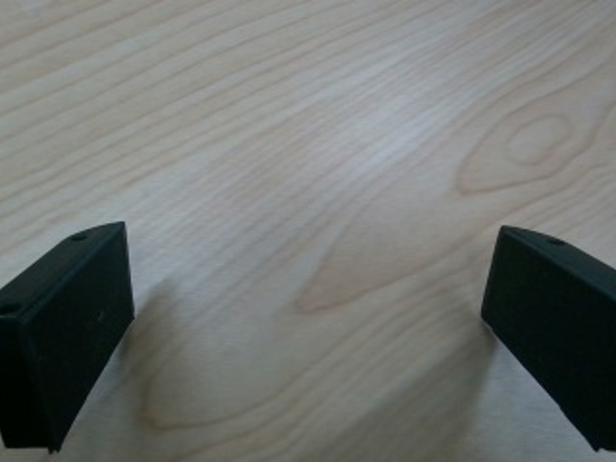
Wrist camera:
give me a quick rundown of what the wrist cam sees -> The view is filled by a pale wood-grain surface with nothing sitting on it. Two dark gripper fingers come in from the left and right edges, spread apart with nothing between them. There's a soft glare on the surface toward the top and some shadow near the fingers.
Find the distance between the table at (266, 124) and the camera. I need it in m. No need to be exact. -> 0.13
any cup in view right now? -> No, there's no cup in view.
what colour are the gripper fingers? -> The gripper fingers are black.
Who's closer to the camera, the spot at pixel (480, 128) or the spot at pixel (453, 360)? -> spot at pixel (453, 360)
